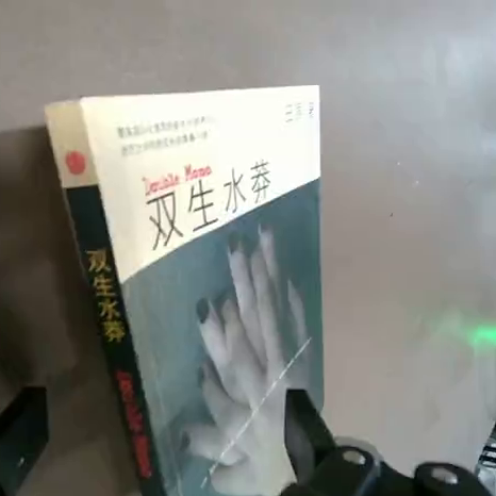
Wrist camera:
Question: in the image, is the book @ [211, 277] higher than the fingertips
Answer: Yes.

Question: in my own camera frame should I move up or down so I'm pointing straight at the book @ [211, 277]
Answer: Up.

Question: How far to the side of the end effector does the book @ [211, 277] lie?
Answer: 16 mm to the right.

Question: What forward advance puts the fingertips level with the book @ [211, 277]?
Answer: 7 mm.

